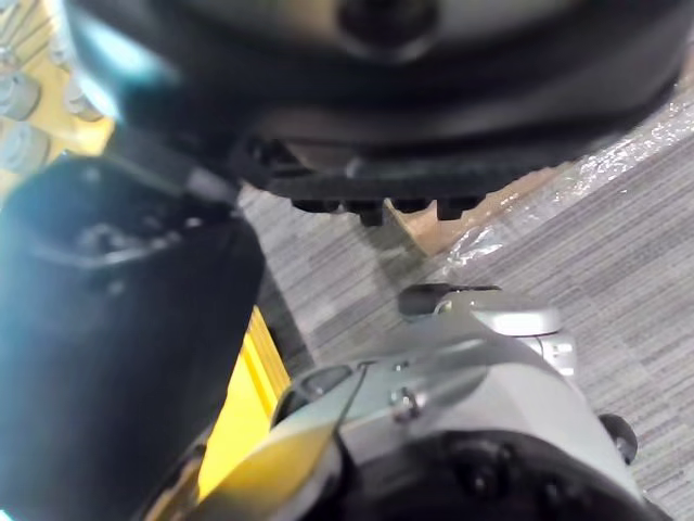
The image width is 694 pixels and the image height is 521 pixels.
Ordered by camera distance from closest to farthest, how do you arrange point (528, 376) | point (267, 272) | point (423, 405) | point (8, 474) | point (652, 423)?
point (8, 474) → point (423, 405) → point (528, 376) → point (652, 423) → point (267, 272)

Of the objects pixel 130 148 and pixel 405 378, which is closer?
pixel 130 148

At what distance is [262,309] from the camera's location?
724 millimetres

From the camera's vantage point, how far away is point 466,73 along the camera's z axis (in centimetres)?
4.1

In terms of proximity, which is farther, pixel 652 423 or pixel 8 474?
pixel 652 423

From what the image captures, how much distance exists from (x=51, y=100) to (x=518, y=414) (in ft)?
2.97

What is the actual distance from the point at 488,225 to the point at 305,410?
580mm

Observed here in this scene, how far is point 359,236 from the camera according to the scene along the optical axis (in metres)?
0.67

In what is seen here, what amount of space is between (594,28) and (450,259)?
1.942ft

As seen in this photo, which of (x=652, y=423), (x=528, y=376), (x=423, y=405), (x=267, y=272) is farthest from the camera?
(x=267, y=272)

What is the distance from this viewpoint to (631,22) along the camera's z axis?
0.04m

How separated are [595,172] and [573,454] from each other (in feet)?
2.07

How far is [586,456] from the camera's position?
72mm

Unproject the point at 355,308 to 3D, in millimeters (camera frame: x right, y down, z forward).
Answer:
(4, 83, 663)

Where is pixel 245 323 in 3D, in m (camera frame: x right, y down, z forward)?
(-0.020, 0.011, 0.062)

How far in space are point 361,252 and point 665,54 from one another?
625mm

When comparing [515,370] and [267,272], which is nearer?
[515,370]

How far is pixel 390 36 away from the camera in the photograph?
39mm

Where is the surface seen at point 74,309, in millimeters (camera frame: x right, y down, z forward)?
(-36, 5, 42)

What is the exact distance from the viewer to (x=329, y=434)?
62 mm

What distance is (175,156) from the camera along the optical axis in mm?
49

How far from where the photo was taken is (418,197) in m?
0.06
